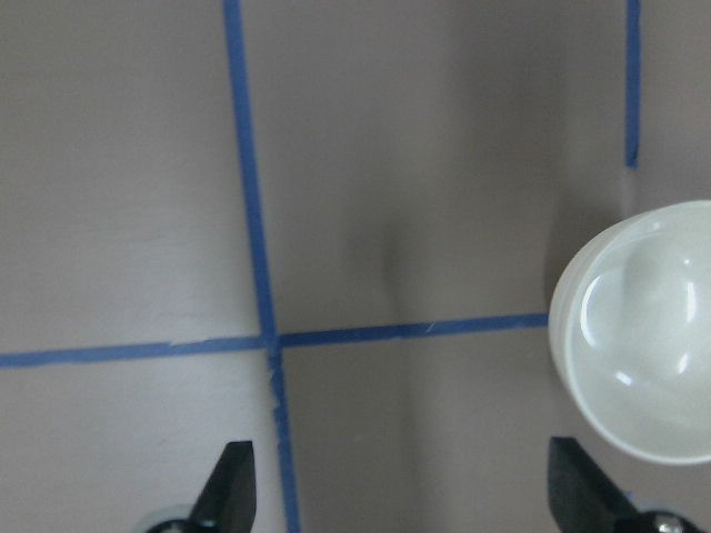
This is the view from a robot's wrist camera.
Question: Tell me how far into the scene the point at (196, 358) sits, measured from the camera. In inches, please. Answer in a sentence.
Answer: I'd estimate 14.4 inches.

Question: Please report the distance between the lens and the point at (194, 440). In inches, please. Tell me briefly.
Answer: 14.8 inches, roughly.

Question: Give an estimate of the distance between the point at (532, 298) and the point at (194, 440). In inches, please. Answer in a sentence.
Answer: I'd say 10.5 inches.

